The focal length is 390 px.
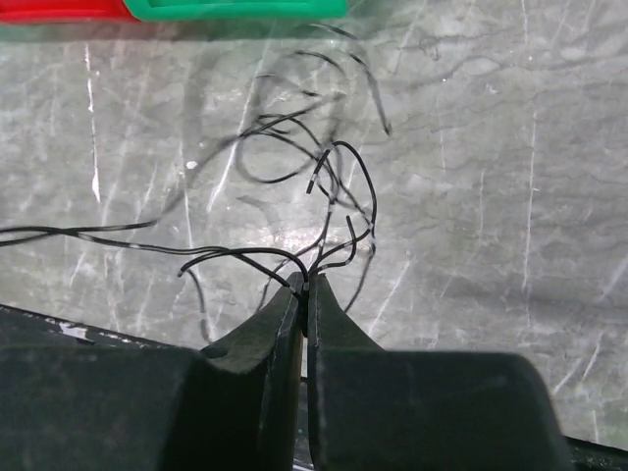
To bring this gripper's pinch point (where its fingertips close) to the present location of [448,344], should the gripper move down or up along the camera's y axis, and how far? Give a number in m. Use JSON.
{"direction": "down", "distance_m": 0.044}

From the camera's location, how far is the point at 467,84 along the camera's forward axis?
19.1cm

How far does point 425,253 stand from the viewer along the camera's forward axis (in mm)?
212

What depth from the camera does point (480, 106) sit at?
0.625 ft

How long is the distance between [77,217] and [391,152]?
0.805 feet

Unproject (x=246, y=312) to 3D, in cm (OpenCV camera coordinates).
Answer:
(-5.1, 5.3, 25.9)

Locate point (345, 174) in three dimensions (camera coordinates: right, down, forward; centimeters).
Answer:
(1.3, -3.4, 21.9)

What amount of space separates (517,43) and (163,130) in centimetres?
21.3

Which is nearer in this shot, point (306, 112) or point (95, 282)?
point (306, 112)

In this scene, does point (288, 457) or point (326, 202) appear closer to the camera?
point (288, 457)

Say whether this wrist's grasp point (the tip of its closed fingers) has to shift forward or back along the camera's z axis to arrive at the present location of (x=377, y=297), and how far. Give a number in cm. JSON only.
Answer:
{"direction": "forward", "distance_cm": 7.7}

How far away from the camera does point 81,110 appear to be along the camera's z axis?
0.276 m

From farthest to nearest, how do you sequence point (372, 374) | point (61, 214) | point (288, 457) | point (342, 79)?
1. point (61, 214)
2. point (342, 79)
3. point (288, 457)
4. point (372, 374)

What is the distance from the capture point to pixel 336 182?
0.222 m

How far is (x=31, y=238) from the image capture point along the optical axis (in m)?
0.318

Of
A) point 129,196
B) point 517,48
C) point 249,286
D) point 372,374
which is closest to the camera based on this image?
point 372,374

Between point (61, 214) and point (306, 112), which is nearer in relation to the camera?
point (306, 112)

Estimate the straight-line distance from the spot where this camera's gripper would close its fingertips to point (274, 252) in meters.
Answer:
0.098

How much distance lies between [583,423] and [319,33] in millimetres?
252

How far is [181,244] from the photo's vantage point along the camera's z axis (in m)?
0.267

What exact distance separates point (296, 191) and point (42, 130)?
0.215 metres

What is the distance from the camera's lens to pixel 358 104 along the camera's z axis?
21.0cm

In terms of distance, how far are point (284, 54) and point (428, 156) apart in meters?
0.100

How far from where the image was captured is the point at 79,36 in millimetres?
264

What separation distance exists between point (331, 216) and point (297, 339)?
129mm

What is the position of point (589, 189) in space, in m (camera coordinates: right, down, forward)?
(0.127, -0.021, 0.181)

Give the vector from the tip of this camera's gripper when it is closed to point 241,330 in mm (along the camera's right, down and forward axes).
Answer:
(-14, 4, -59)
